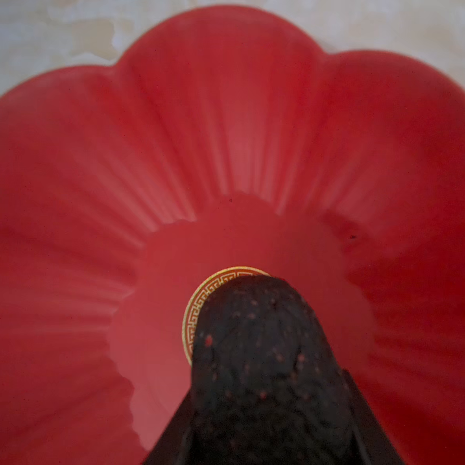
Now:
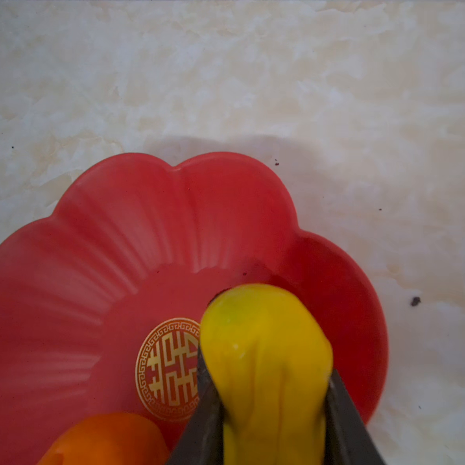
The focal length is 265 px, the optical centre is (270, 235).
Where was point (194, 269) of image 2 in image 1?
[279, 211]
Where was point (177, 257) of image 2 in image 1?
[264, 189]
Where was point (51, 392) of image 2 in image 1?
[62, 321]
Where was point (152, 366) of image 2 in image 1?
hidden
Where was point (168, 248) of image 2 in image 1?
[257, 172]
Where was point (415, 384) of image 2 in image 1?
out of view
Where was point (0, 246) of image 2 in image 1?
[17, 86]
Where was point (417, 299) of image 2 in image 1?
out of view
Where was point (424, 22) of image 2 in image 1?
out of view
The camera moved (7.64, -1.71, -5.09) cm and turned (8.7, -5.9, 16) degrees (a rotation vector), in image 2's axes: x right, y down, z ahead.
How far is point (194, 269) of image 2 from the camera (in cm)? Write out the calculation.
In image 1: (279, 211)
Lens distortion: small
With the camera's turn undone = (279, 211) rotated by (-8.7, 5.9, -16) degrees = (305, 245)
Disparity in x = 305 - 194 = 111 px
Pixels from centre = 305 - 270 = 35 px
Depth = (focal length * move right - pixels from centre * move ahead) / disparity = (265 * 7.64 - 35 * (-5.09)) / 111 = (2024.6 - (-178.15)) / 111 = 2202.75 / 111 = 19.8 cm
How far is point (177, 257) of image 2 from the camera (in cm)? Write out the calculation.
In image 1: (264, 189)
Lens distortion: small
With the camera's turn undone = (264, 189) rotated by (-8.7, 5.9, -16) degrees = (284, 229)
Disparity in x = 284 - 177 = 107 px
Pixels from centre = 284 - 270 = 14 px
Depth = (focal length * move right - pixels from centre * move ahead) / disparity = (265 * 7.64 - 14 * (-5.09)) / 107 = (2024.6 - (-71.26)) / 107 = 2095.86 / 107 = 19.6 cm
